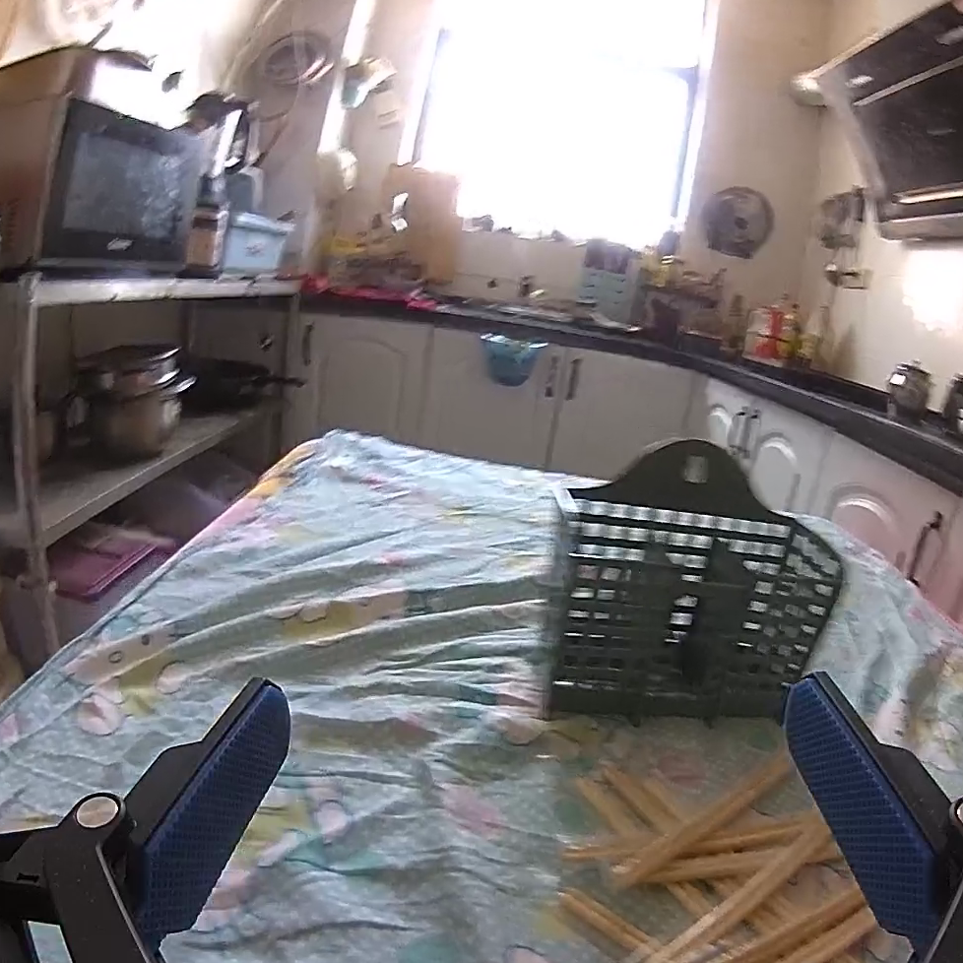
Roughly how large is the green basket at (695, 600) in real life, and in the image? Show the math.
Actual size ~ 17.6 cm
Edges: (694, 716), (698, 441)
Size in pixels = sqrt((698 - 694)**2 + (716 - 441)**2) = 275 px
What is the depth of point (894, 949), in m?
0.19
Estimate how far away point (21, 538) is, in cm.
65.6
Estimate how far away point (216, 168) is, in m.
1.04
